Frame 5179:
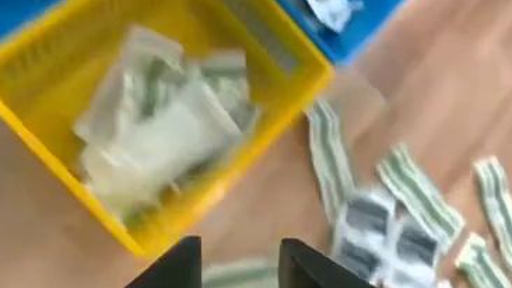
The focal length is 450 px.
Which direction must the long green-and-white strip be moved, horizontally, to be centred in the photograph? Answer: left
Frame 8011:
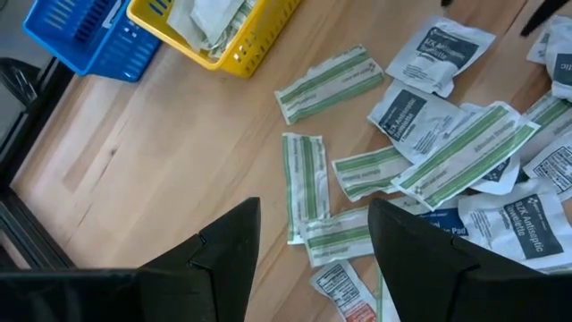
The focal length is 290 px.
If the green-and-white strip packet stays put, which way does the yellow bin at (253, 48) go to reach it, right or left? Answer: right
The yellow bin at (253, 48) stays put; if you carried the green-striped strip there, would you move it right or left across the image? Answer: left
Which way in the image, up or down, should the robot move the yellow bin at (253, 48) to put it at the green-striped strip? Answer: down
